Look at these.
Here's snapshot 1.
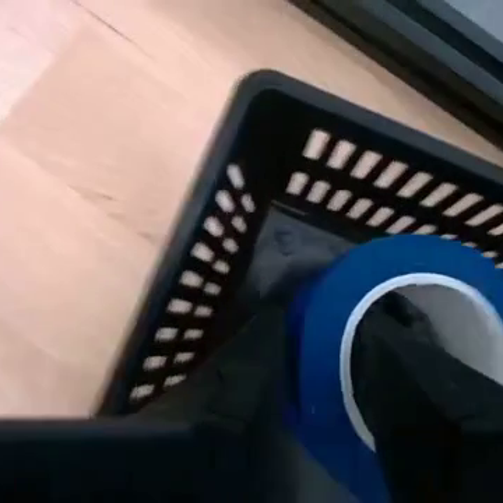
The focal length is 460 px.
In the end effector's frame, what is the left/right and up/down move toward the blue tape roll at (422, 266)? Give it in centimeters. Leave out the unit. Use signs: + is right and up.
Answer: 2.3, 1.4
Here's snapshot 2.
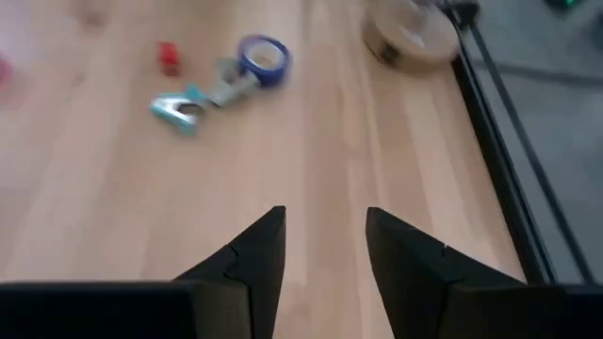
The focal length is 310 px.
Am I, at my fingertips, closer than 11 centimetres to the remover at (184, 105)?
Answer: Nope.
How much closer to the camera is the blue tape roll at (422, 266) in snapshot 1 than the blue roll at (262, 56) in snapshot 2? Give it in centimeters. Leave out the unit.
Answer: 24.8
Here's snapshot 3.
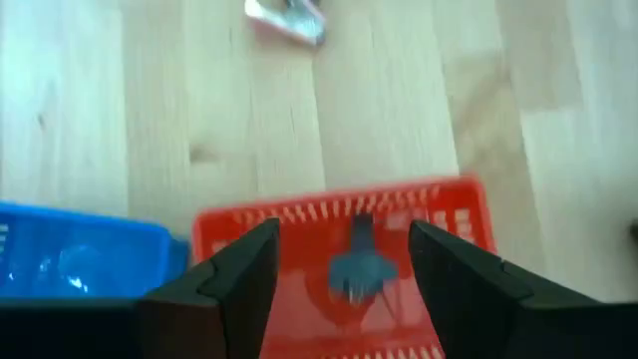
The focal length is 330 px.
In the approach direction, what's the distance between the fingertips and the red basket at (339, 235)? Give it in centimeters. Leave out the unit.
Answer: 9.6
